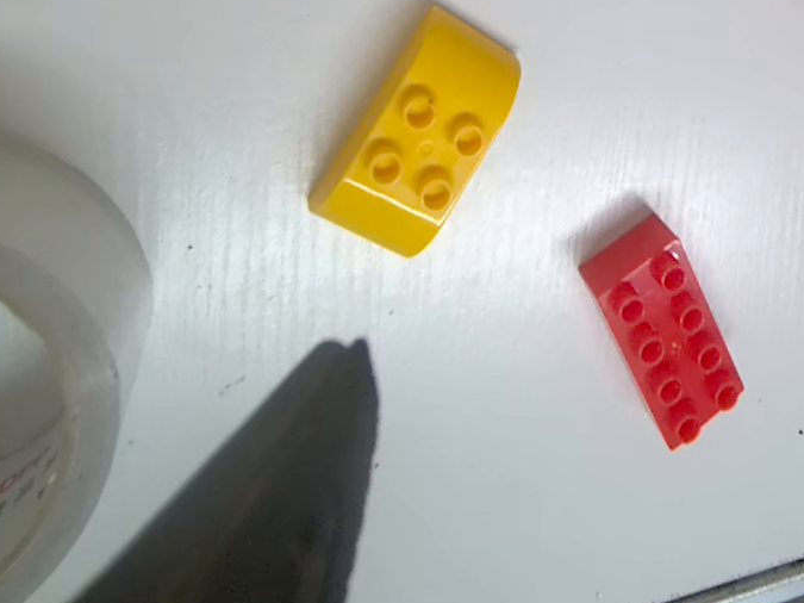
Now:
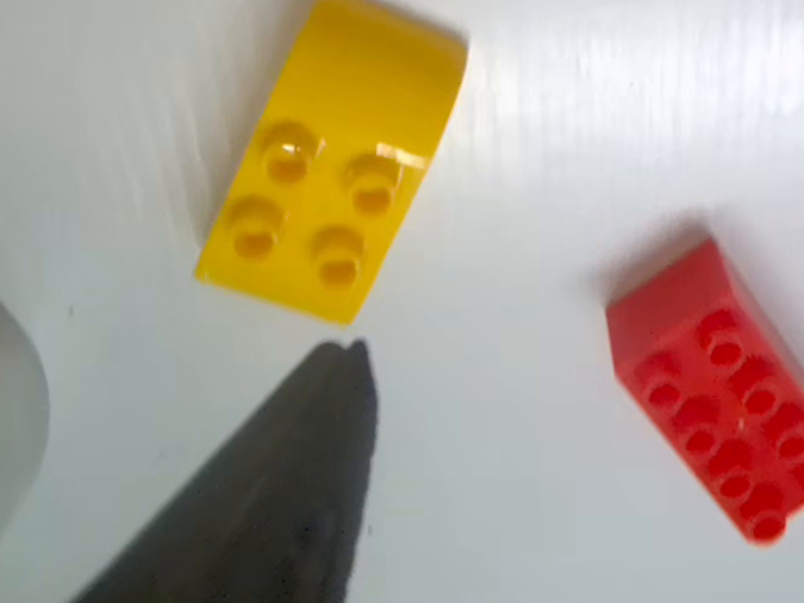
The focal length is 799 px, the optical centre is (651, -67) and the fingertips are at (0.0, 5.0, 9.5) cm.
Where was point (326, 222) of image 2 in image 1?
[429, 163]
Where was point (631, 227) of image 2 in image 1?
[605, 200]
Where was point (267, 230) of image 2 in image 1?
[395, 162]
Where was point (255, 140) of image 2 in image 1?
[396, 96]
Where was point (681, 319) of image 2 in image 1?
[641, 259]
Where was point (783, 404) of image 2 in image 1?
[705, 324]
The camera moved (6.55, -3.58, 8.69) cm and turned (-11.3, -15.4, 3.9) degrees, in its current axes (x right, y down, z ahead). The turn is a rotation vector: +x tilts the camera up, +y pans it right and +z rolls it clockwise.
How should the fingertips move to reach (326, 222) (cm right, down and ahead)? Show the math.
Match in image 1: (429, 163)
Lens distortion: small
With the camera's turn undone = (429, 163) rotated by (11.3, 15.4, -3.9) degrees = (663, 0)
Disparity in x = 663 - 326 = 337 px
Pixels from centre = 663 - 651 = 12 px
Depth = (focal length * move right - pixels from centre * move ahead) / disparity = (799 * 6.55 - 12 * 8.69) / 337 = (5233.45 - 104.28) / 337 = 5129.17 / 337 = 15.2 cm
Right of the camera: about -6.2 cm
Down from the camera: about 5.2 cm
Offset = (right, down, depth) - fingertips = (-6.2, 5.2, 15.2) - (0.0, 5.0, 9.5) = (-6.2, 0.2, 5.7) cm
Is that point where the fingertips would close? no
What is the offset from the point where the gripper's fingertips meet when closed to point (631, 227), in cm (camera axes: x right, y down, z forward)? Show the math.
Match in image 1: (605, 200)
Lens distortion: small
With the camera's turn undone = (605, 200) rotated by (11.3, 15.4, -3.9) degrees = (833, 32)
Disparity in x = 833 - 631 = 202 px
Pixels from centre = 833 - 651 = 182 px
Depth = (focal length * move right - pixels from centre * move ahead) / disparity = (799 * 6.55 - 182 * 8.69) / 202 = (5233.45 - 1581.58) / 202 = 3651.87 / 202 = 18.1 cm
Right of the camera: about -0.4 cm
Down from the camera: about 6.2 cm
Offset = (right, down, depth) - fingertips = (-0.4, 6.2, 18.1) - (0.0, 5.0, 9.5) = (-0.4, 1.2, 8.6) cm
Is that point where the fingertips would close? no
